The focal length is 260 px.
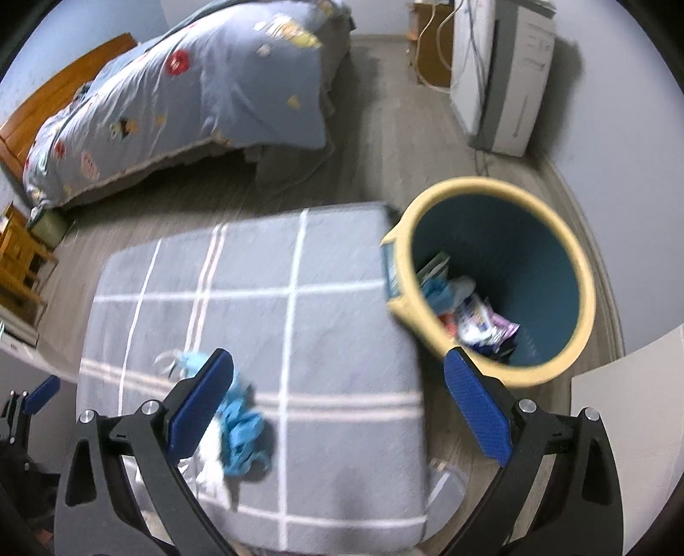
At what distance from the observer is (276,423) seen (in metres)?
0.222

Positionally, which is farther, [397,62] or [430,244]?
[397,62]

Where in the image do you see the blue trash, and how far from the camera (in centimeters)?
(240, 424), 19.5 centimeters

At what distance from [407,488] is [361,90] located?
55.72 inches

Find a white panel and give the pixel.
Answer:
[641,406]

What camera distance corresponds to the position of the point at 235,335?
27.3 cm

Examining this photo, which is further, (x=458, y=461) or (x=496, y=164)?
(x=496, y=164)

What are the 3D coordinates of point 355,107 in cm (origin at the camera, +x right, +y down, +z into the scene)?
(7.3, -73.6, 94.5)

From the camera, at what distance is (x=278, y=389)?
0.239 m

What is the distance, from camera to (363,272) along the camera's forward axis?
28.6 centimetres

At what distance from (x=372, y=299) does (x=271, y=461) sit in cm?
19.5

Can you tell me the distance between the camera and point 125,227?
2.526ft

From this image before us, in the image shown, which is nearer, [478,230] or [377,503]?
[377,503]

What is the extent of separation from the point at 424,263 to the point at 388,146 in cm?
56.3

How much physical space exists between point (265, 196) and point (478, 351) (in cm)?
65.8

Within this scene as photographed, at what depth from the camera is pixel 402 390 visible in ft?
0.728

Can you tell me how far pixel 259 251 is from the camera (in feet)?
1.055

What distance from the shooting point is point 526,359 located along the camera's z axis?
28.1cm

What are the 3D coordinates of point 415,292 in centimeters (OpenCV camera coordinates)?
(7.0, 1.1, 23.1)
